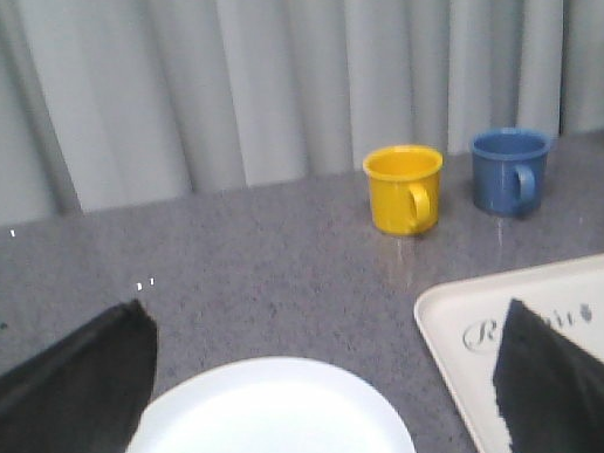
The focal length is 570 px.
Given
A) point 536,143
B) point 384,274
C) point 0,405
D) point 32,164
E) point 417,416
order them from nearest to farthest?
1. point 0,405
2. point 417,416
3. point 384,274
4. point 536,143
5. point 32,164

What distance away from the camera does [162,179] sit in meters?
0.706

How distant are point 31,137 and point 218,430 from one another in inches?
18.03

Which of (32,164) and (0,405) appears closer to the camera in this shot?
(0,405)

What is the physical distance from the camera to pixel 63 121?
0.658 metres

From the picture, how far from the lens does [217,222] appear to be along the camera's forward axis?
0.644 m

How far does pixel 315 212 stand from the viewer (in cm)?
63.5

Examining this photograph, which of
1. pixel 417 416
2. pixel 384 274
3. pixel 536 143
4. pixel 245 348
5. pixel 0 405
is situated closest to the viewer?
pixel 0 405

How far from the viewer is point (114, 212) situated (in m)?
0.703

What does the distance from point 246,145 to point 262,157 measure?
0.083 ft

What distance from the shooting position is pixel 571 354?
0.086 m

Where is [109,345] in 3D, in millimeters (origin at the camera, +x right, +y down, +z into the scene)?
(-31, 19, 95)

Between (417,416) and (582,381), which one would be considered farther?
(417,416)

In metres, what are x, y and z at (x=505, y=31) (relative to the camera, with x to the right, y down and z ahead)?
(0.242, -0.233, 0.676)

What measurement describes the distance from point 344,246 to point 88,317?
0.794ft

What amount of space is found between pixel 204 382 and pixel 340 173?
377 millimetres

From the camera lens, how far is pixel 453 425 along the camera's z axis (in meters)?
0.363

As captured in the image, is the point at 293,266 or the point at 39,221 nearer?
the point at 293,266

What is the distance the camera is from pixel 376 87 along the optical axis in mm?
683

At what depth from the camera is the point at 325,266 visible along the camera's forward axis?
0.537 meters

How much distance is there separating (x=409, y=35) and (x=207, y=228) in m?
0.325

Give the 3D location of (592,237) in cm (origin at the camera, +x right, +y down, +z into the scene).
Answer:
(26.6, 1.0, 51.8)

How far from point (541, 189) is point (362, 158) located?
0.234 meters
